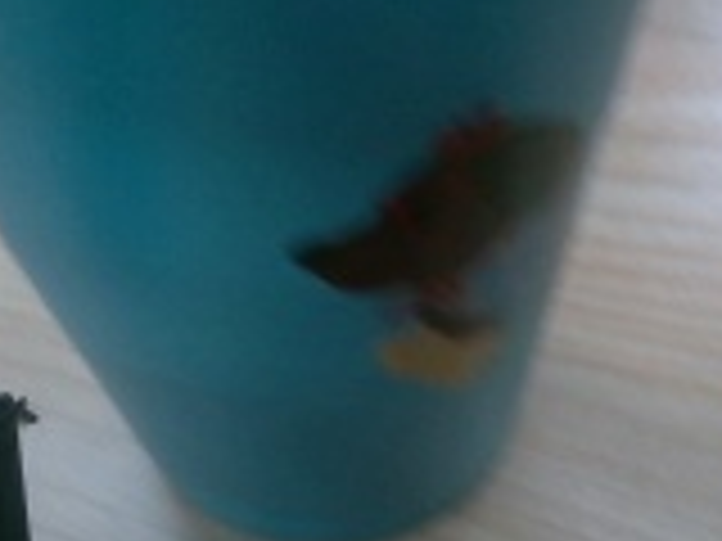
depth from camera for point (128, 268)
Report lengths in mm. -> 84 mm
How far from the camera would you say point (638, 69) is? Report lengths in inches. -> 7.9 in
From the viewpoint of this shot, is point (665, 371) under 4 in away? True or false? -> false
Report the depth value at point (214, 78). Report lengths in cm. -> 6.4 cm
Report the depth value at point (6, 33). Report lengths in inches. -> 2.5 in
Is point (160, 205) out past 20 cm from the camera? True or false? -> false
